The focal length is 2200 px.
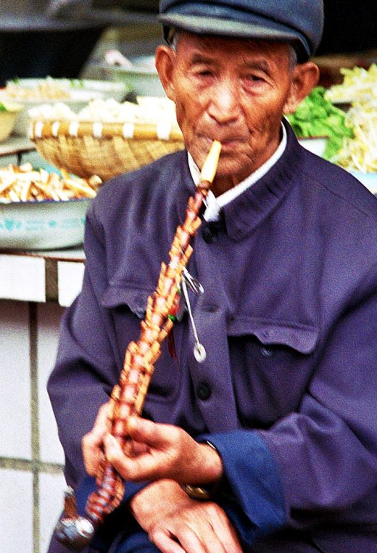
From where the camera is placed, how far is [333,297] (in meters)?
4.24

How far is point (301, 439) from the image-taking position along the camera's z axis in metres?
4.10

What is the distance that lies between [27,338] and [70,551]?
7.15 ft

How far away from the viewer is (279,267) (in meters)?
4.42

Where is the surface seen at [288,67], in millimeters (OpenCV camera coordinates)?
(197, -413, 4345)

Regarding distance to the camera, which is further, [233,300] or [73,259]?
[73,259]

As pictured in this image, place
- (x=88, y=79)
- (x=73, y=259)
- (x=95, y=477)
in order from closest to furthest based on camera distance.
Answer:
1. (x=95, y=477)
2. (x=73, y=259)
3. (x=88, y=79)

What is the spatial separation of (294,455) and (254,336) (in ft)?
1.19

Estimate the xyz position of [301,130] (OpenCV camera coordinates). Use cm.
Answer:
(40, -51, 770)

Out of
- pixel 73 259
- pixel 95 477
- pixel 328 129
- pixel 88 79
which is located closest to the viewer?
pixel 95 477

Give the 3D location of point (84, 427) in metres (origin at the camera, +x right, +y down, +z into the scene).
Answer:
(-0.22, 0.31, 4.59)

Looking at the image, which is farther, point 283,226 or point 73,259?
point 73,259

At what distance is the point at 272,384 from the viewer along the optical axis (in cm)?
439

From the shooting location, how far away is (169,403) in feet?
15.1

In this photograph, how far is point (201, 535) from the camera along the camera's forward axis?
398 centimetres

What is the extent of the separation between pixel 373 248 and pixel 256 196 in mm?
297

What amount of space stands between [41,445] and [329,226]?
2.62 metres

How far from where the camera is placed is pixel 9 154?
25.5 feet

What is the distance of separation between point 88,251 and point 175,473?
1.11 metres

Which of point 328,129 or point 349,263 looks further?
point 328,129

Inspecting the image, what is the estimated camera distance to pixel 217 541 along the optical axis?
3.99 metres

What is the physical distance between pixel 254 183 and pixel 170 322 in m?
0.47

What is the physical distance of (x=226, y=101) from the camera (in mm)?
4231
